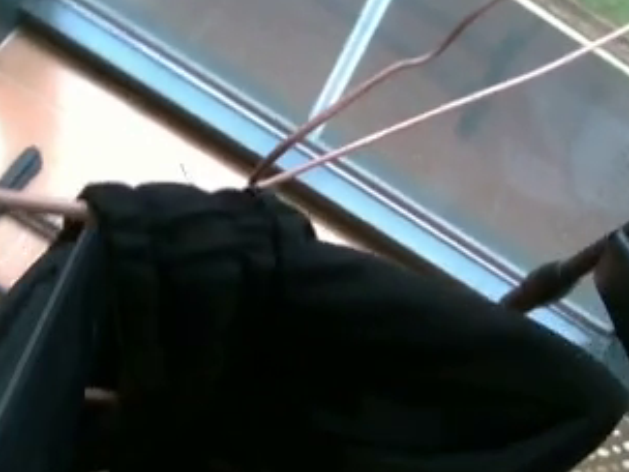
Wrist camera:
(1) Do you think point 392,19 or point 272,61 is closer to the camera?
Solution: Point 392,19 sits closer.
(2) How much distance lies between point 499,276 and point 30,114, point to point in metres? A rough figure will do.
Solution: Approximately 1.1 metres.
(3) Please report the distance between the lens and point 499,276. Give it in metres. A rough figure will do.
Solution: Close to 1.6 metres.
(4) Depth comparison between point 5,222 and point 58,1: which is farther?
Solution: Point 58,1 is more distant.
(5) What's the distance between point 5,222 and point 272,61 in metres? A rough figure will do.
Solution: Best guess: 0.6 metres.
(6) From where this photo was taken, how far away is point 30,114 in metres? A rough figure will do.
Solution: Depth: 1.4 metres.
